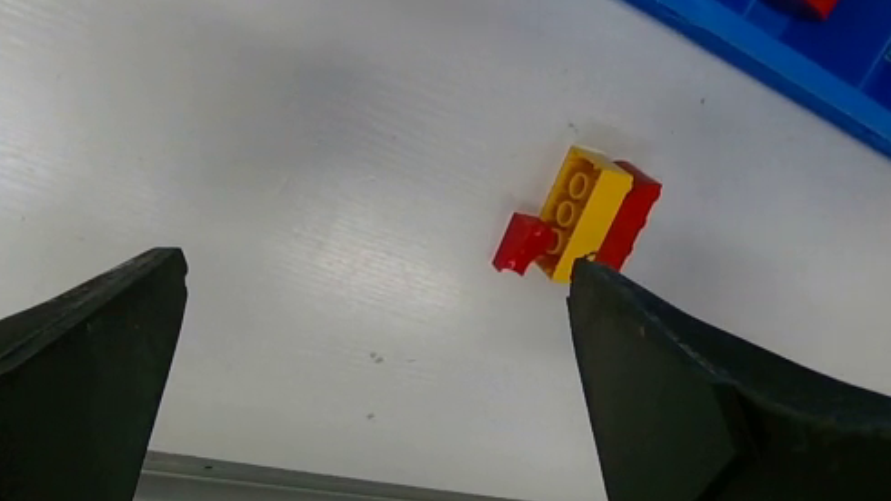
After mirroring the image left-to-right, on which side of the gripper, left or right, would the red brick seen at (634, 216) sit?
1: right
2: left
2
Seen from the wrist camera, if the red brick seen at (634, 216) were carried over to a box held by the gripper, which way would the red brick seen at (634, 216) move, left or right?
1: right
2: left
2
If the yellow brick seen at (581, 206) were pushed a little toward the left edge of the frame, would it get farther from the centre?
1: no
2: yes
1
